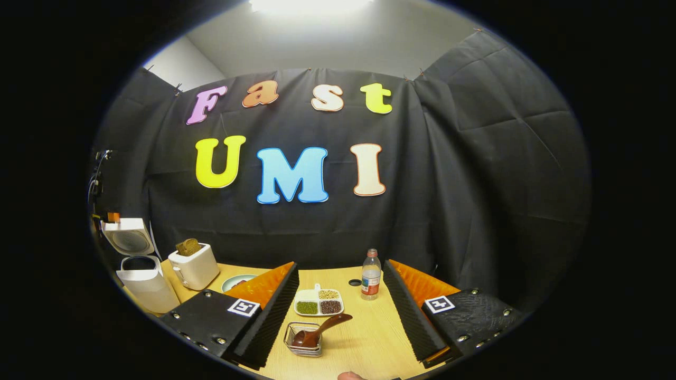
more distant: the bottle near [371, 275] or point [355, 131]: point [355, 131]
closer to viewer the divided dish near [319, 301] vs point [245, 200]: divided dish near [319, 301]
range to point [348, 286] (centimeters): 54.8
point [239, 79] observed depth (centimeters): 73.4
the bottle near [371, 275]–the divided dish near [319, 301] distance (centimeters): 19.9
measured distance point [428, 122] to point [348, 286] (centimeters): 107.6
